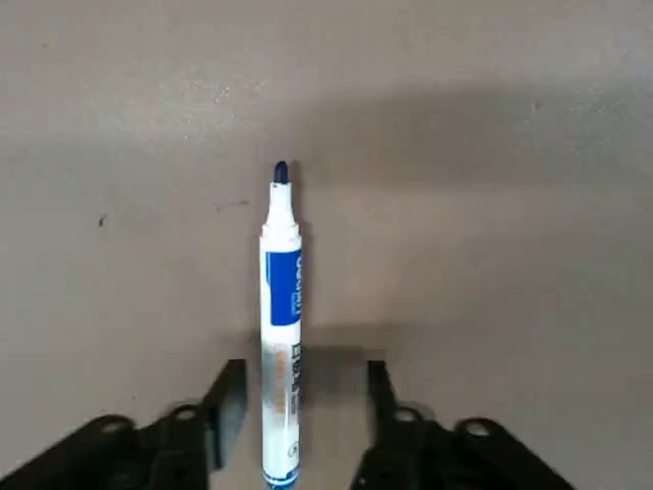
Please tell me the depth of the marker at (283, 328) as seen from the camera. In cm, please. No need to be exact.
14 cm
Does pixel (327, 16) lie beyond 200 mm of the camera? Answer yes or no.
no
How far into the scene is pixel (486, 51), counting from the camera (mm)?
128 mm
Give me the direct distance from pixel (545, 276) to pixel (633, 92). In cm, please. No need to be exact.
7 cm
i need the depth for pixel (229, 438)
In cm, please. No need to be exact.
13 cm
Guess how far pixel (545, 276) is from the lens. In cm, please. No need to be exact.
15 cm
